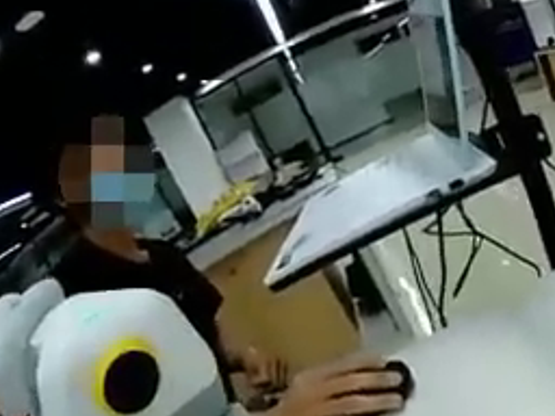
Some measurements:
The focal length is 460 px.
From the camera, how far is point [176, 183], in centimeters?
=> 612.2 cm
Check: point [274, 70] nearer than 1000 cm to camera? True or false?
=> True
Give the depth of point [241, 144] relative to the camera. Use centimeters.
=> 604.0 cm
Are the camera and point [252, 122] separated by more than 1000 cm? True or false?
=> False
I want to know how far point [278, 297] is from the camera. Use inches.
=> 72.9 in
